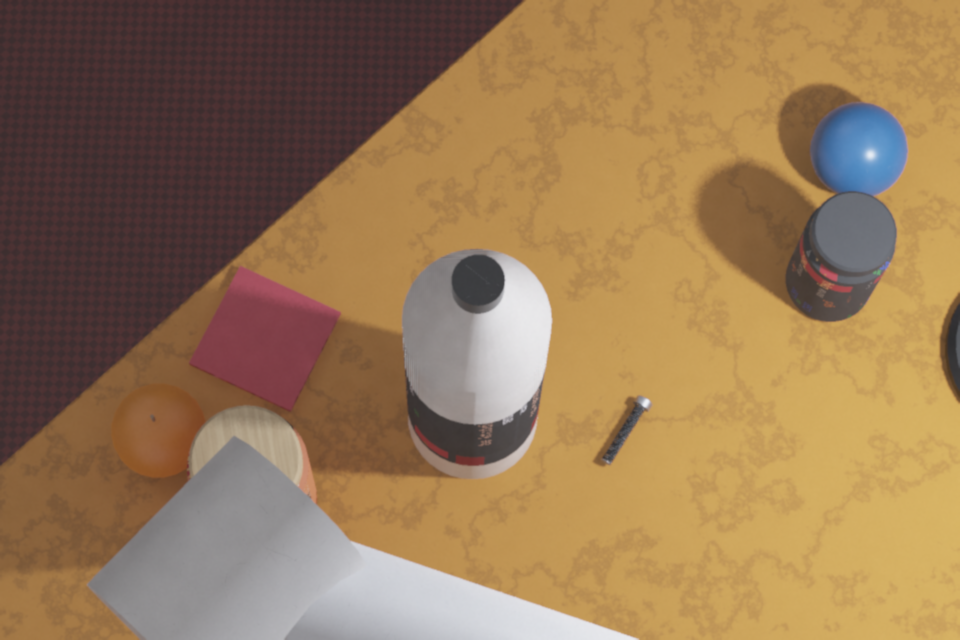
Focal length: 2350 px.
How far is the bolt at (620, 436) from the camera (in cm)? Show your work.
Real size ≈ 5.2 cm
Edges: (604, 461), (646, 398)
Size in pixels = √((646 − 604)² + (461 − 398)²) = 76 px
Depth = focal length × real size / size in pixels = 2350 × 5.2 / 76 = 160.8 cm
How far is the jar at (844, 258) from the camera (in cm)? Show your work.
Real size ≈ 5.9 cm
Edges: (802, 234), (880, 278)
Size in pixels = √((880 − 802)² + (278 − 234)²) = 90 px
Depth = focal length × real size / size in pixels = 2350 × 5.9 / 90 = 154.1 cm
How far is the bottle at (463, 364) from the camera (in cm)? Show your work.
Real size ≈ 8.3 cm
Edges: (405, 364), (545, 364)
Size in pixels = 545 − 405 = 140 px
Depth = focal length × real size / size in pixels = 2350 × 8.3 / 140 = 139.3 cm
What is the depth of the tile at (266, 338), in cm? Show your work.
Real size ≈ 7.8 cm
Edges: (215, 313), (315, 363)
Size in pixels = √((315 − 215)² + (363 − 313)²) = 112 px
Depth = focal length × real size / size in pixels = 2350 × 7.8 / 112 = 163.7 cm
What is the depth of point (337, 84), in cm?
266.6
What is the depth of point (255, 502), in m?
1.059
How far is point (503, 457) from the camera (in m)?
1.550
